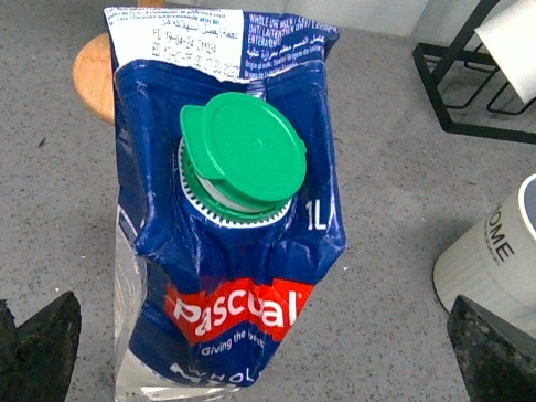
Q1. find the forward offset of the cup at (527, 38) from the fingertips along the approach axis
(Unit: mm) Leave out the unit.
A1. 304

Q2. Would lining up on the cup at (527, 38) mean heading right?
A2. yes

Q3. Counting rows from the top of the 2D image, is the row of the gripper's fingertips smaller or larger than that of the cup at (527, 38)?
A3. larger

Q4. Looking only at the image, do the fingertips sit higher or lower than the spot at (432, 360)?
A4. higher

